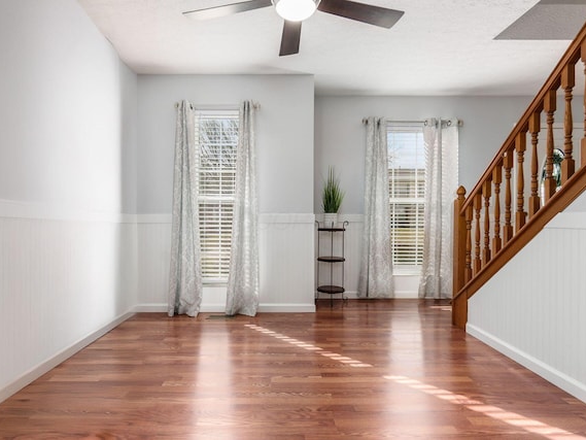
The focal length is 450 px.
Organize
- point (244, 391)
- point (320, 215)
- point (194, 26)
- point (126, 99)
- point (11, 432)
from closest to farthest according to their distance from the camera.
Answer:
point (11, 432) < point (244, 391) < point (194, 26) < point (126, 99) < point (320, 215)

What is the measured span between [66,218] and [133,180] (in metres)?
1.61

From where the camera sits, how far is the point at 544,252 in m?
2.82

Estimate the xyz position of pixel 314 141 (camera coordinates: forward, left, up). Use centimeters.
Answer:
(571, -28, 100)

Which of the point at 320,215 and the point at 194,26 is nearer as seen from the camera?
the point at 194,26

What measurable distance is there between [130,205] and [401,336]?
9.77 ft

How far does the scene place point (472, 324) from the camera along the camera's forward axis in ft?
12.5

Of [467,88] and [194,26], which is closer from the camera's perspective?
[194,26]

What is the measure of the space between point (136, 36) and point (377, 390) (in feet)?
11.2

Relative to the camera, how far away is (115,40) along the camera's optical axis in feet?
13.1

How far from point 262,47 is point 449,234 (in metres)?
3.16

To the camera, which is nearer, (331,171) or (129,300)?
(129,300)

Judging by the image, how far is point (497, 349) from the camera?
3295 mm

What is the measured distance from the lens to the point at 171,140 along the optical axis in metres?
4.86

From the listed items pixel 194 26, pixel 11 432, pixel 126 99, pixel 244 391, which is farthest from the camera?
pixel 126 99

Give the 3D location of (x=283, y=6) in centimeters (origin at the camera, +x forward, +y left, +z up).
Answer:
(259, 5, 123)

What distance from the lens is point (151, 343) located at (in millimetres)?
3558

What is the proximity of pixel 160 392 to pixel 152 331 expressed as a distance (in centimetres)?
155

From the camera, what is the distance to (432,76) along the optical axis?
16.1 feet

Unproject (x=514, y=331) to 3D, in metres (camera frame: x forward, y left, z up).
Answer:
(3.14, -1.57, -0.79)

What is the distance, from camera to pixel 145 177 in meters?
4.86

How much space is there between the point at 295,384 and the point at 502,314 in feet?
5.66

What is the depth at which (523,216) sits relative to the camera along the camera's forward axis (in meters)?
3.17
